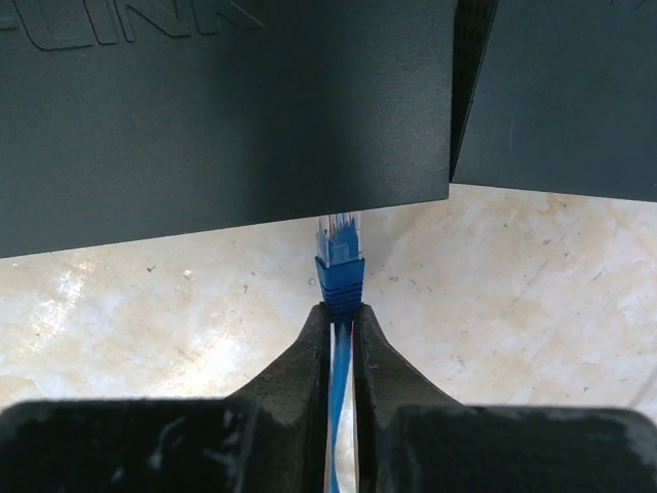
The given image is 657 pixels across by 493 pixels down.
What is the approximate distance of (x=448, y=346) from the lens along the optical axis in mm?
176

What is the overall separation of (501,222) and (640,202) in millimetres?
51

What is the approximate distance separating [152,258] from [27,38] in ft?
0.23

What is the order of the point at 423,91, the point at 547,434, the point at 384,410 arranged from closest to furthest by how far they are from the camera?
1. the point at 547,434
2. the point at 384,410
3. the point at 423,91

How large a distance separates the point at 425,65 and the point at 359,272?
0.06 meters

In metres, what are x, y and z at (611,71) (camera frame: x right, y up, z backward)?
(0.066, 0.041, -0.099)

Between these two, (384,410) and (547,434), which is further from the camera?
(384,410)

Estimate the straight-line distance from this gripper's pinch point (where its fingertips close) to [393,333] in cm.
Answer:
3.1

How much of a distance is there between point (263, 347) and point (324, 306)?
48mm

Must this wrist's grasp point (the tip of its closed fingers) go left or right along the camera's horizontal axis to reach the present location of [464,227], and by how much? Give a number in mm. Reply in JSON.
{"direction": "right", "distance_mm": 40}

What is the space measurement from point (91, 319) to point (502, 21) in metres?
0.15

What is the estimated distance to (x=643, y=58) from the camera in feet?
0.32

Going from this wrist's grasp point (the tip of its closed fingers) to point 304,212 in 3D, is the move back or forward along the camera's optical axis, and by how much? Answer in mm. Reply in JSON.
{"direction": "back", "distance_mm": 37}

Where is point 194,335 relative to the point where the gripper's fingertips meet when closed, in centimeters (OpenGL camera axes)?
(-5.4, -1.0, -1.4)

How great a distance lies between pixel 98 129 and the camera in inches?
3.86

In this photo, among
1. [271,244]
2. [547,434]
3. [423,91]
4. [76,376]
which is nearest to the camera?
[547,434]

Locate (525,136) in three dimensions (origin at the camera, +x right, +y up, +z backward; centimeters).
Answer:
(4.8, 2.7, -10.6)

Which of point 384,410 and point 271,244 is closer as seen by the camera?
point 384,410

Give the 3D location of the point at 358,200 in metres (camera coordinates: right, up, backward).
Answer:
(0.008, 0.011, -0.111)

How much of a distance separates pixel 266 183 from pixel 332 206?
0.056ft

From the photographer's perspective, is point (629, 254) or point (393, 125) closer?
point (393, 125)

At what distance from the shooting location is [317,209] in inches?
4.38

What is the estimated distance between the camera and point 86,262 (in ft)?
0.47

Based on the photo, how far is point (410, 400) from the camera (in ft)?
0.23

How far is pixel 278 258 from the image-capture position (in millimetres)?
149

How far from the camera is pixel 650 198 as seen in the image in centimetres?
11.8

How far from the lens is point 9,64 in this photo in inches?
3.56
